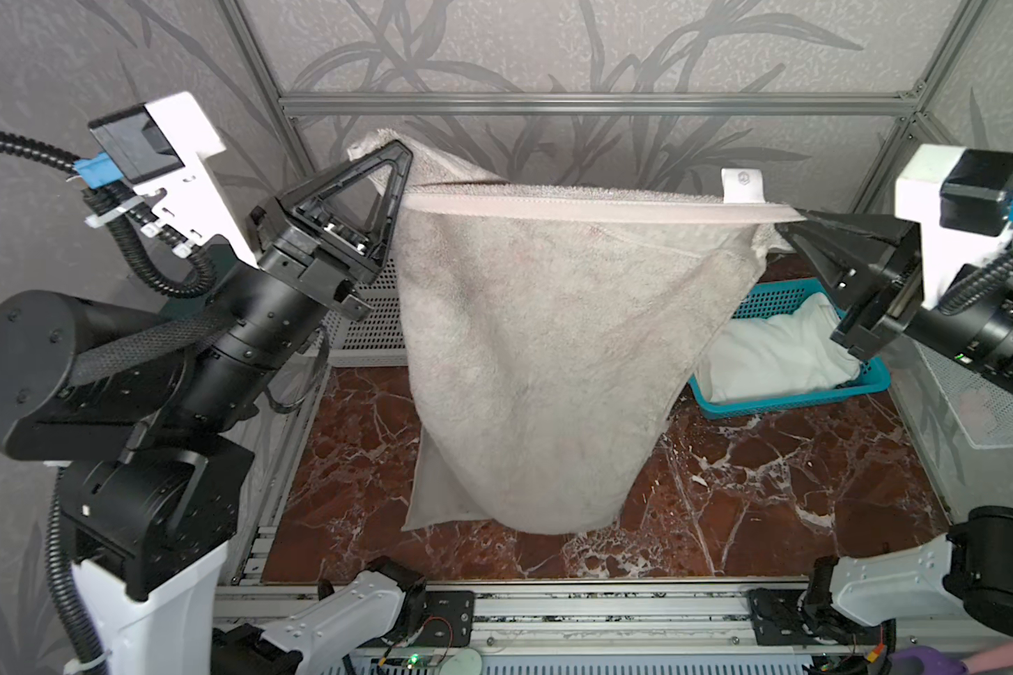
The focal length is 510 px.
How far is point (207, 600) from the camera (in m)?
0.334
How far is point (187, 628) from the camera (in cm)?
32.4
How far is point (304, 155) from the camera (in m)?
1.042
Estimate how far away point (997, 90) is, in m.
0.821
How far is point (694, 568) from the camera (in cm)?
80.7
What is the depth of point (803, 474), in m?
0.903
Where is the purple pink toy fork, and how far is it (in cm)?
(944, 671), 71.7 cm
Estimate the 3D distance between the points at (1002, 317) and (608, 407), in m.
0.408
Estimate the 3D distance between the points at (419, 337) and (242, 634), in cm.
31.2
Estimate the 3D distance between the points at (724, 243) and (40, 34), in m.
0.757
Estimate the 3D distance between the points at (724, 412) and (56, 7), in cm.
107.7
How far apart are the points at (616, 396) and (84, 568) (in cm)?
46.6
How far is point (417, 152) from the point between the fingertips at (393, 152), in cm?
1.5
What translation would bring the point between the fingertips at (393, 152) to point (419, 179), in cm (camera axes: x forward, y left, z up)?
0.9, -1.4, -1.5
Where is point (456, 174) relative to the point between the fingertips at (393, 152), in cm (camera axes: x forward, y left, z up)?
2.3, -3.6, -0.9
